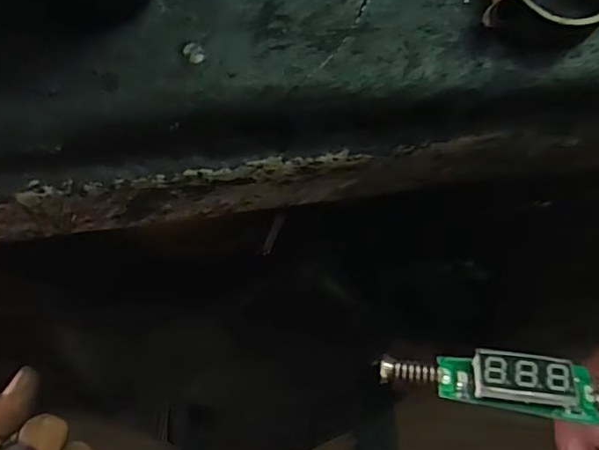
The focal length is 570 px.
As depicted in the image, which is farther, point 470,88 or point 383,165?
point 383,165

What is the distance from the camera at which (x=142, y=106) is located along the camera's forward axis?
0.213 metres

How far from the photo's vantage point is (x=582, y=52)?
22.5cm

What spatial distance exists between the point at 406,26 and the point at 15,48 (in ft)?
0.473

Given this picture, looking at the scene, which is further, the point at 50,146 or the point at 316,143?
the point at 316,143

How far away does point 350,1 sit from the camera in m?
0.222

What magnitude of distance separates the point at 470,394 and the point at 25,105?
0.177 meters

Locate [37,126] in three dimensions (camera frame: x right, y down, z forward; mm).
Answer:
(-96, -36, 207)

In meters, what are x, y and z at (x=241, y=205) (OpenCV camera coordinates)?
(-0.028, -0.009, 0.271)

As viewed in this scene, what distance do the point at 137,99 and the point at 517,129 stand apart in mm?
157

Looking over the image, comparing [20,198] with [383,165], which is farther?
[383,165]

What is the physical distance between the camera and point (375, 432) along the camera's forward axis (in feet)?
1.578

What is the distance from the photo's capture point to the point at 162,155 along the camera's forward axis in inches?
8.86

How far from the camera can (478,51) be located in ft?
0.728

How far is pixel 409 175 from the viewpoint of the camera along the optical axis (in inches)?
10.57

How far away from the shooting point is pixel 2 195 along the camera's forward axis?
223 millimetres

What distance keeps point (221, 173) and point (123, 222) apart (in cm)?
6.4

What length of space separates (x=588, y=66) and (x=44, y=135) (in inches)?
8.11

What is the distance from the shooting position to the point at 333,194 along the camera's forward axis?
0.280 m

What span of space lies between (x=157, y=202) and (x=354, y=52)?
10.4 cm

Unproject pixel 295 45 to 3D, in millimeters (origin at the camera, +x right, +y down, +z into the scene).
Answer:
(-2, -67, 216)
